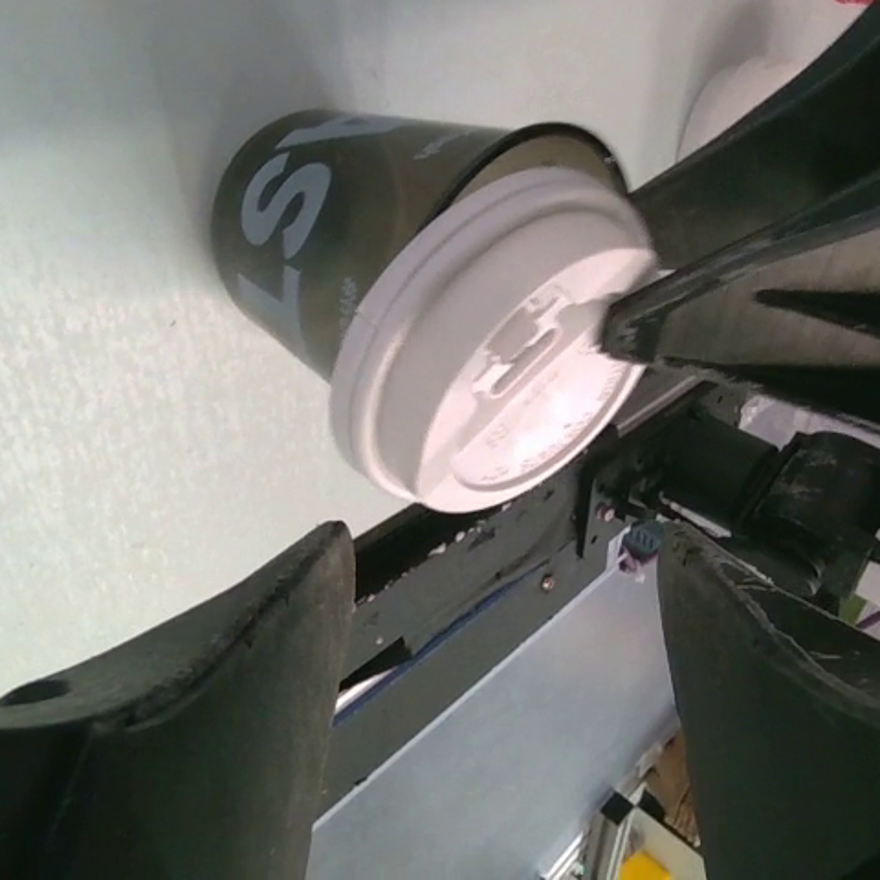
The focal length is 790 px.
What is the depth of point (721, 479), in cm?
48.2
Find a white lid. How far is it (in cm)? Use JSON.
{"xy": [477, 389], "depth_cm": 15.6}
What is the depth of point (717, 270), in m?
0.17
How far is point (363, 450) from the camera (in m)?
0.16
